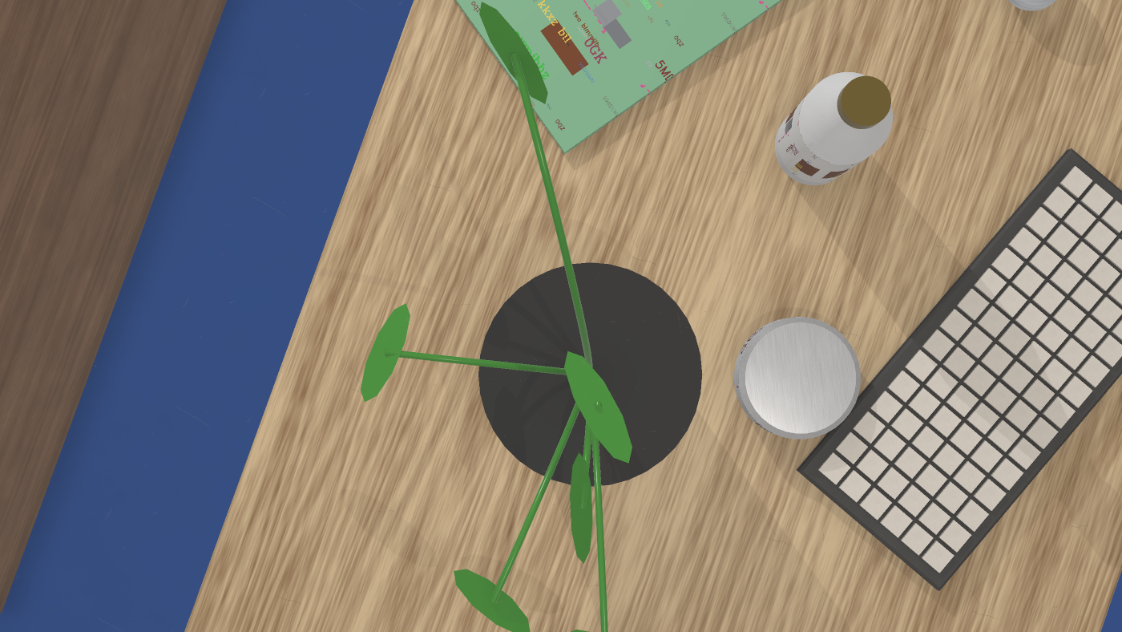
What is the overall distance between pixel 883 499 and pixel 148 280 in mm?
1024

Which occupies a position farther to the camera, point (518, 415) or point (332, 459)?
point (332, 459)

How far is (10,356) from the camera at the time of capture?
4.854ft

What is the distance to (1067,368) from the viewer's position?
1.045 meters

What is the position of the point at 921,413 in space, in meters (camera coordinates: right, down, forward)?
(0.254, 0.069, 1.041)

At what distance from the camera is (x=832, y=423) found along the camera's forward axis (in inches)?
40.26

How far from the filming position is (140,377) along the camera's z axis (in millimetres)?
1748

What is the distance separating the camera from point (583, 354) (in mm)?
932

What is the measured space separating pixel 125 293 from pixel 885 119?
110.2 centimetres

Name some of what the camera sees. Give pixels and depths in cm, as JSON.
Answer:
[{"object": "keyboard", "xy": [986, 379], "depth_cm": 104.2}]

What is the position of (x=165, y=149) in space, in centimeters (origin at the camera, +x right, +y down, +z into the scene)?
(-46.4, -19.5, 173.3)

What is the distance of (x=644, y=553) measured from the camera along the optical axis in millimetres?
1054

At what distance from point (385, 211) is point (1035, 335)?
0.470 metres

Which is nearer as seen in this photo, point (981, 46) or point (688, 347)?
point (688, 347)

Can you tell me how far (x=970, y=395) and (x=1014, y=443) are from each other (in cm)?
4.6

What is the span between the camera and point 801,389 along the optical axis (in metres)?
1.023

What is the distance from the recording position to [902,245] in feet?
3.484

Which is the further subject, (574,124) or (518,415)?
(574,124)
